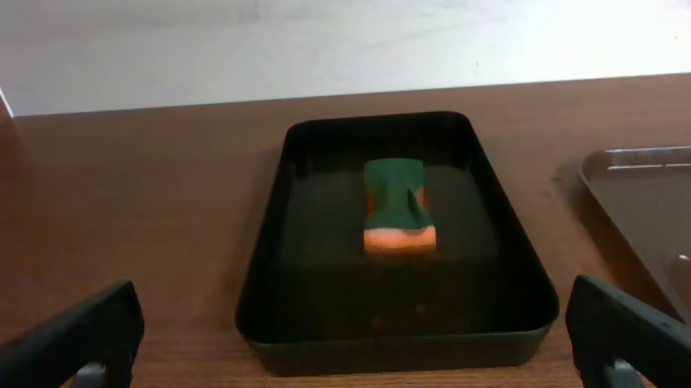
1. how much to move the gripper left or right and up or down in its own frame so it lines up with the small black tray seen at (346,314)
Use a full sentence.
The alignment correction needed for the small black tray seen at (346,314) in the gripper frame is 0.3 inches to the left and 6.2 inches down.
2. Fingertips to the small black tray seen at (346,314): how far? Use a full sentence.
The distance from the fingertips to the small black tray seen at (346,314) is 8.4 inches.
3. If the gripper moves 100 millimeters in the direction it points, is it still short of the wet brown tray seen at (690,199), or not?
yep
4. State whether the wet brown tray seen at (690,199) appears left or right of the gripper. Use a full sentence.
To reach the wet brown tray seen at (690,199), the hand has to go right.
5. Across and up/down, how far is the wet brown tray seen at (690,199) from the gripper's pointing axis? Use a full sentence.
To center the wet brown tray seen at (690,199) on the tool axis, the gripper moves 11.3 inches to the right and 5.1 inches down.
